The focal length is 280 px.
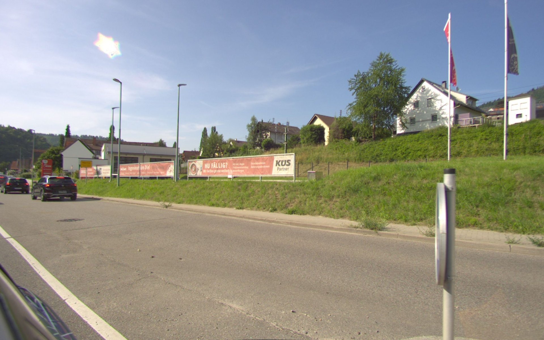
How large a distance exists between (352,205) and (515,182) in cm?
435

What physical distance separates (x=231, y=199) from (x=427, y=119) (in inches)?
1808

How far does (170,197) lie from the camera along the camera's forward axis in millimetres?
11578

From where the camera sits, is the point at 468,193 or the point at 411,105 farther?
the point at 411,105

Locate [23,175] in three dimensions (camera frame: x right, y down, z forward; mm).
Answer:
(-21498, 546, 24868)

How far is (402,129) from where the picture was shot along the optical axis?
163ft

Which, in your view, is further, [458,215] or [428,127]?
[428,127]

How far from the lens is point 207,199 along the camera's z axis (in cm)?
1088

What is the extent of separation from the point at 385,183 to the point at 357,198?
3.96ft

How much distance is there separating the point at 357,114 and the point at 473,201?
40.8 metres

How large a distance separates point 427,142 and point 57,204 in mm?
37451

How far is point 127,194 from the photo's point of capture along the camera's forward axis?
12648mm

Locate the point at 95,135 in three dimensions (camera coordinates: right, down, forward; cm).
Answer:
(-4616, -871, 7584)

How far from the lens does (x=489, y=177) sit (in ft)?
27.1

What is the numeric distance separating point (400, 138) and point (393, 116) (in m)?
6.81

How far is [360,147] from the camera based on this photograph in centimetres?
4386

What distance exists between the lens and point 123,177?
2024cm

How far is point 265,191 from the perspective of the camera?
11.5 meters

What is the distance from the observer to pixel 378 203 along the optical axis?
733cm

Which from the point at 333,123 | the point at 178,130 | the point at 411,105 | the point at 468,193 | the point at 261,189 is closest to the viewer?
the point at 468,193

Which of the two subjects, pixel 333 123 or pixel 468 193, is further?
pixel 333 123

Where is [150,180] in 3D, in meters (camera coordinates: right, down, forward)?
(-7.16, 0.71, 17.28)

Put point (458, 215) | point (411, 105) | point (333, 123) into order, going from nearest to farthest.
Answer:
point (458, 215), point (411, 105), point (333, 123)
